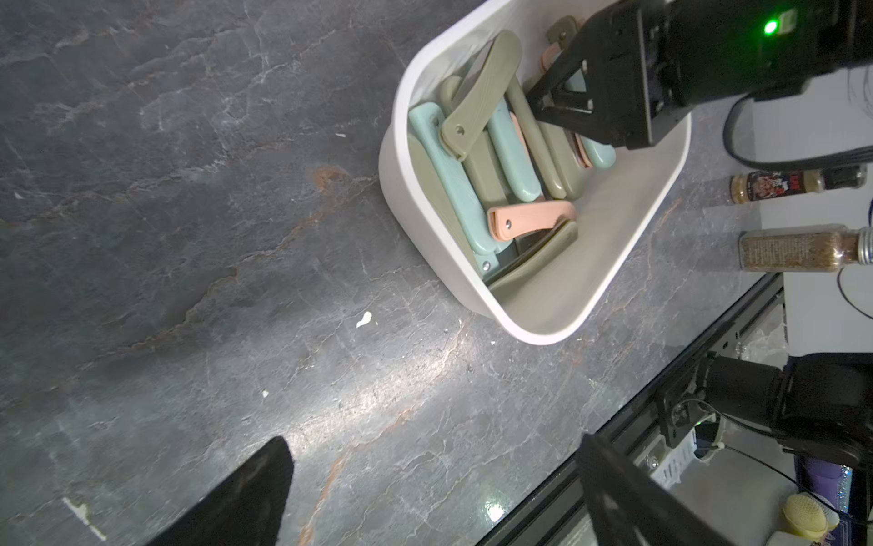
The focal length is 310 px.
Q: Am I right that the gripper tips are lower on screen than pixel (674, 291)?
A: Yes.
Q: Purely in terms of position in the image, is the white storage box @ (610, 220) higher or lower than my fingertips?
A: Higher.
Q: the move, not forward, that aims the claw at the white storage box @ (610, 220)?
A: 13.8 cm right and 1.7 cm up.
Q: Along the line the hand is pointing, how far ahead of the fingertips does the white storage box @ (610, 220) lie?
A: 16.6 cm.
